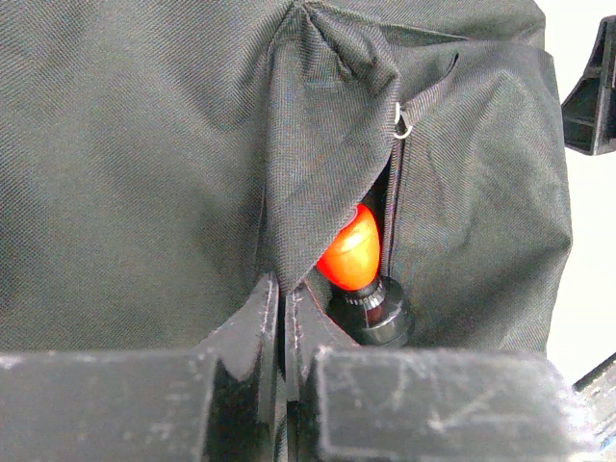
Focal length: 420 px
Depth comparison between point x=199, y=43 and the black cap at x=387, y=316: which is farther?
The black cap at x=387, y=316
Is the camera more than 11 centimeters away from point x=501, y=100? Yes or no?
Yes
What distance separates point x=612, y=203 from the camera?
~42.8 centimeters
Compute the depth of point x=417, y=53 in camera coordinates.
~19.3 centimeters
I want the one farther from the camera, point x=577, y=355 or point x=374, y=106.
Point x=577, y=355
